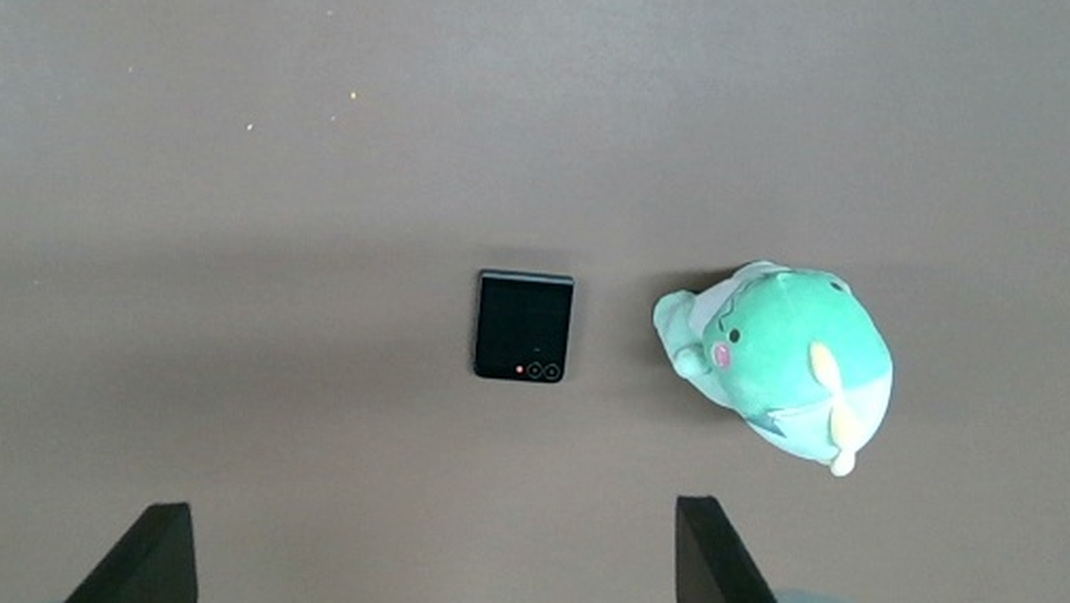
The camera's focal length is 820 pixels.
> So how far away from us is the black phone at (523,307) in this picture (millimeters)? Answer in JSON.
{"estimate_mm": 629}
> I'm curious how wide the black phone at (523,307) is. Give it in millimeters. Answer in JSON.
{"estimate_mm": 68}
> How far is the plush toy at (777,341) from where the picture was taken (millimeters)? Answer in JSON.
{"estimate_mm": 464}
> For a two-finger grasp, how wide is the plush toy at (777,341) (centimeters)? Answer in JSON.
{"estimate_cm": 14.1}
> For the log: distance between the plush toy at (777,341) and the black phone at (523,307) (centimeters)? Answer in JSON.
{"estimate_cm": 21.5}
